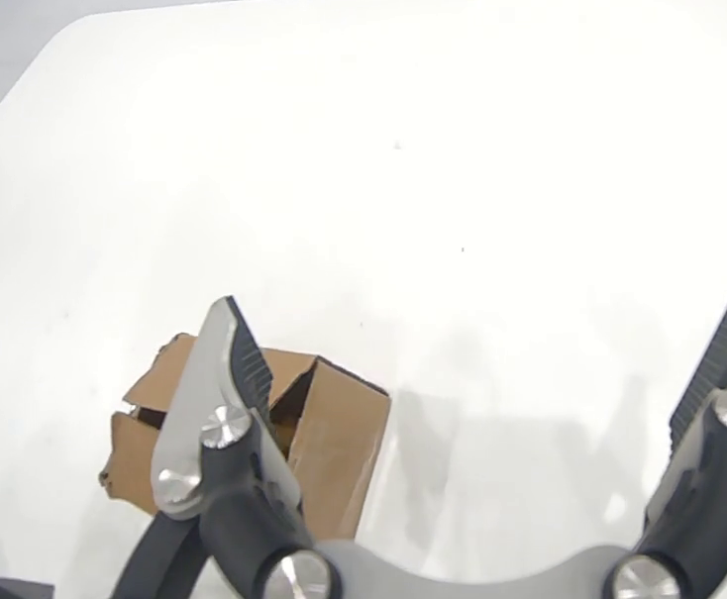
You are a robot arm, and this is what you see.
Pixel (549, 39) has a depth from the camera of 332 mm.
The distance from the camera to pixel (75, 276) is 416 mm.
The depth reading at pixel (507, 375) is 248 mm.
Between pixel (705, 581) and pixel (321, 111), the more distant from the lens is pixel (321, 111).
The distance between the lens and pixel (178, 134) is 447 mm.
